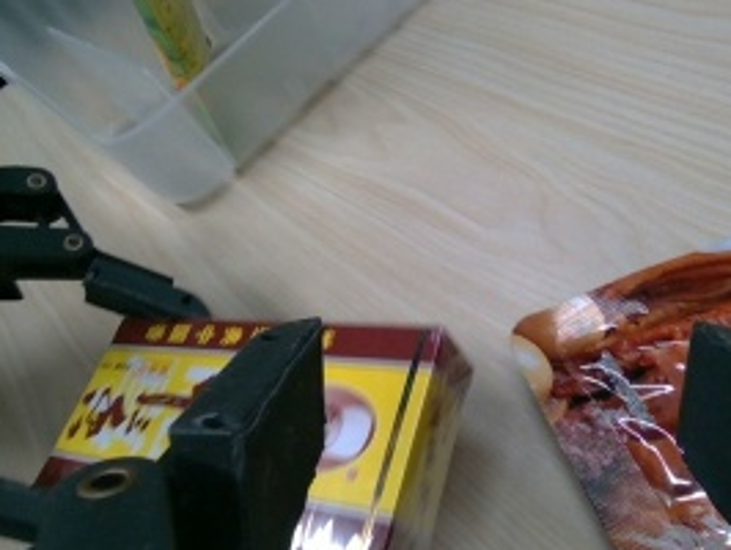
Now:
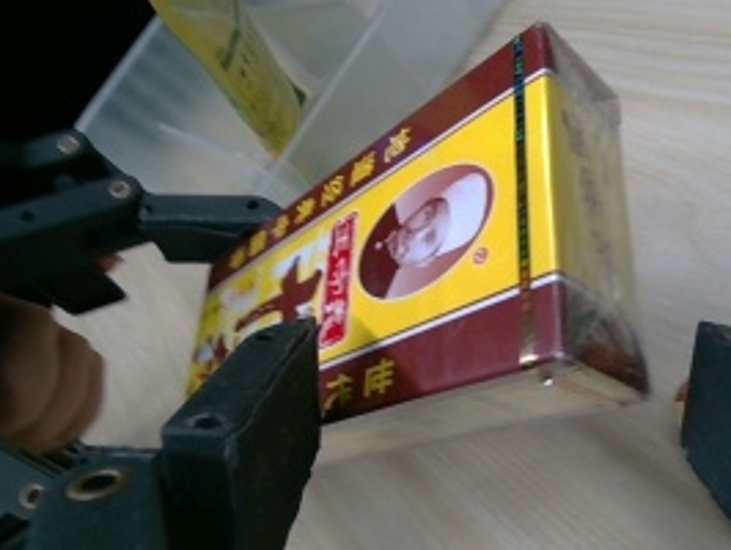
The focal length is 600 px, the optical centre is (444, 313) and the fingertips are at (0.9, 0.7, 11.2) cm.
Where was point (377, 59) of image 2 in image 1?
[294, 22]
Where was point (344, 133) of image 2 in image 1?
[248, 86]
